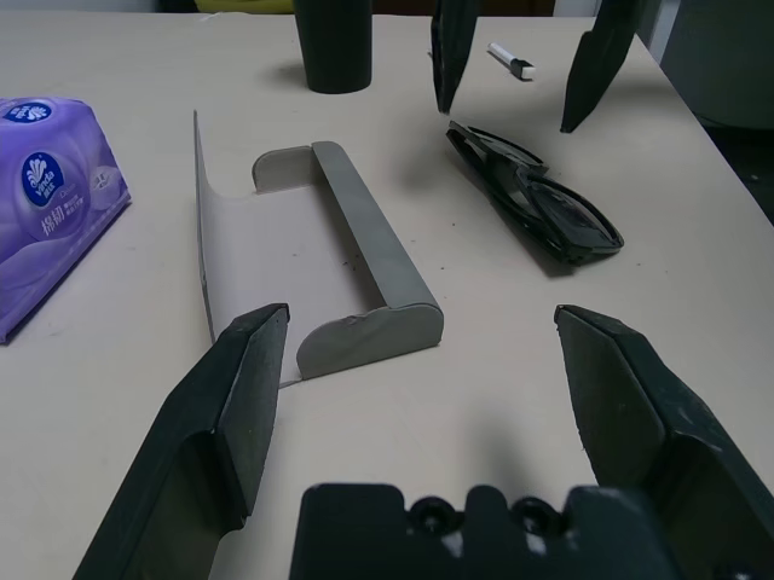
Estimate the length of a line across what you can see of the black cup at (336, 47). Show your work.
Physical size ≈ 6.2 cm
Opposite edges: (300, 47), (371, 47)
Size in pixels = 371 - 300 = 71 px
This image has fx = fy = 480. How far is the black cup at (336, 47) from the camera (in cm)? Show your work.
Distance from the camera = focal length · physical size / size in pixels = 480 · 6.2 / 71 = 41.9 cm
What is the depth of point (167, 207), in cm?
28.1
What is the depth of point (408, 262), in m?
0.193
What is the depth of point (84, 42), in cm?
62.0
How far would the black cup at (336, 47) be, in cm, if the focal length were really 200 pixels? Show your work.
Distance from the camera = focal length · physical size / size in pixels = 200 · 6.2 / 71 = 17.5 cm
